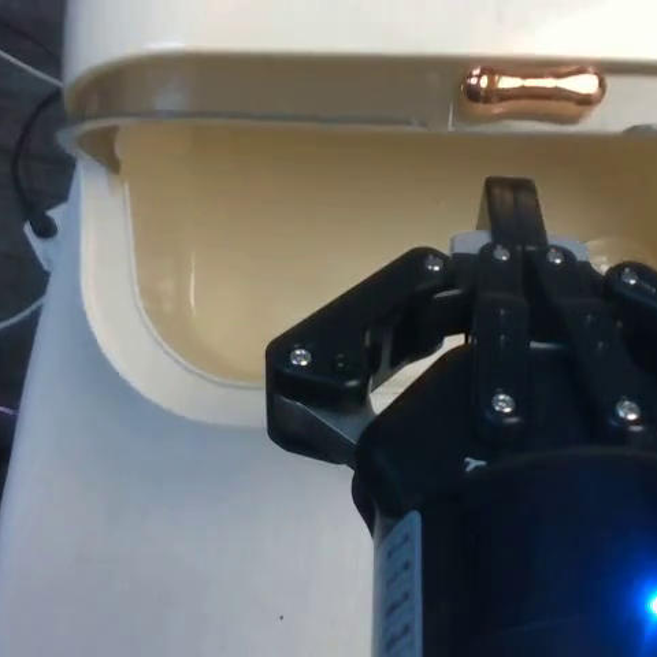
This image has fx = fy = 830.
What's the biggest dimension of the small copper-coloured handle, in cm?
4.4 cm

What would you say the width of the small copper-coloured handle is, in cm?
1.5 cm

